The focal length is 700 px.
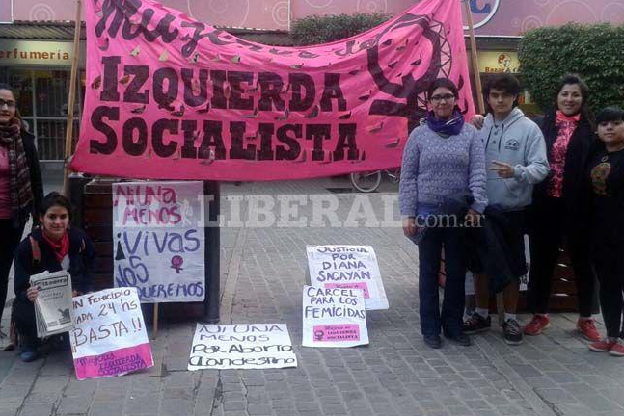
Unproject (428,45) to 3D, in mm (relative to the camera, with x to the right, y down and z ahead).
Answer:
(914, -1273, 5534)

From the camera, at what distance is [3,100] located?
4580 millimetres

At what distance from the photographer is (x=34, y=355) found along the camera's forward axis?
4.71 metres

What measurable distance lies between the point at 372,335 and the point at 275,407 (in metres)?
1.51

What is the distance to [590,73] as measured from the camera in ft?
48.8

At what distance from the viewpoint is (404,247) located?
895 cm

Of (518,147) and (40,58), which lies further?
(40,58)

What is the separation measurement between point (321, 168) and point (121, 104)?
1552 mm

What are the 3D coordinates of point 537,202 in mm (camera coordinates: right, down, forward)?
(1687, -40, 5290)

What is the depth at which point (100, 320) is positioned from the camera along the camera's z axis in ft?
15.2

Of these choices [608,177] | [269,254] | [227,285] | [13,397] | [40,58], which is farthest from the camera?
[40,58]

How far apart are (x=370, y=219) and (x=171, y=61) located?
271 inches

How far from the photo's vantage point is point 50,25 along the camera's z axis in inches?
585

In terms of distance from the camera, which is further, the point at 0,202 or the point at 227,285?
the point at 227,285

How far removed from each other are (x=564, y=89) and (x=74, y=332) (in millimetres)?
3852

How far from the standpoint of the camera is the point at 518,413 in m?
4.05

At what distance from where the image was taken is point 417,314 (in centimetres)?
602

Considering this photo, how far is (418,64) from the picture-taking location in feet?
18.1

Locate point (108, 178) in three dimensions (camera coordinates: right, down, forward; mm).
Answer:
(-1629, -235, 5608)

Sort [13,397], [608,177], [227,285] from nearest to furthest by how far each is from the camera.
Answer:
[13,397] → [608,177] → [227,285]

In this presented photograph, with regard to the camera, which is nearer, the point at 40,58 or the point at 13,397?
the point at 13,397

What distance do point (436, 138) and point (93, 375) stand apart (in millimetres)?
2796

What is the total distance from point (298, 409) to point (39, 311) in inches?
70.5
